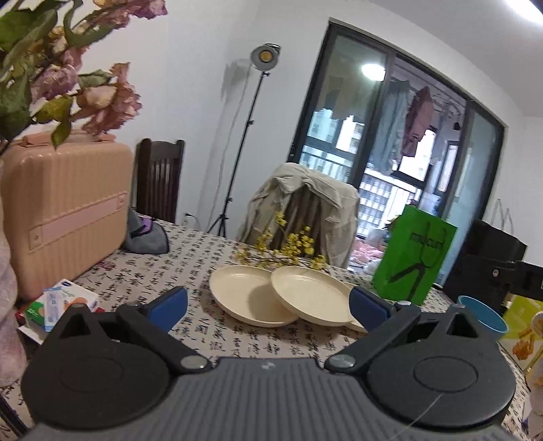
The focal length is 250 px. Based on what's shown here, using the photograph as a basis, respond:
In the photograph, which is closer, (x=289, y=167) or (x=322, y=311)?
(x=322, y=311)

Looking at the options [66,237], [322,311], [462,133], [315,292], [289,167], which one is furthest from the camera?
[462,133]

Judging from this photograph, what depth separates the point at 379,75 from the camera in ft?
6.353

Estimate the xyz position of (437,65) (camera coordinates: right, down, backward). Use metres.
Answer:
(1.697, -1.615, -1.737)

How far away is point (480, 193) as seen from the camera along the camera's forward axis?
2.228 m

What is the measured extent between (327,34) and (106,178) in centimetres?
232.2

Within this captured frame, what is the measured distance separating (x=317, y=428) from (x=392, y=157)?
3038mm

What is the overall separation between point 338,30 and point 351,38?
147 millimetres

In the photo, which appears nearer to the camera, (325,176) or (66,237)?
(66,237)

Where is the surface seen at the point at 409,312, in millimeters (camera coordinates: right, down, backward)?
(54, 33, -83)

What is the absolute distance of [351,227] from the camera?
1.432m

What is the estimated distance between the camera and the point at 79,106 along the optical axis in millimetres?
180

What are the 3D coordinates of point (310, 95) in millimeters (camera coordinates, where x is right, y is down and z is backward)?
(355, -1133, -1971)

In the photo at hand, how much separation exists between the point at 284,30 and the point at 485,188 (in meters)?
2.773

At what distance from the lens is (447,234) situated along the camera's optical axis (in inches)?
24.94

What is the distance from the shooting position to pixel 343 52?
1889 mm

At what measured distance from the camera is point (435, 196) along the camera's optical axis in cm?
357.1

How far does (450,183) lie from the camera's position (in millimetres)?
2204

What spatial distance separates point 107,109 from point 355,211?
1.401 metres

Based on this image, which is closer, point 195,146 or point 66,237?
point 66,237

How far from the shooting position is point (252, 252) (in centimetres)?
76.6

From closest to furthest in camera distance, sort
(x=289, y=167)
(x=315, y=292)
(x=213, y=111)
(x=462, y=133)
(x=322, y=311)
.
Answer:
(x=322, y=311) < (x=315, y=292) < (x=289, y=167) < (x=213, y=111) < (x=462, y=133)

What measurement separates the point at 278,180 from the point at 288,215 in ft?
0.697
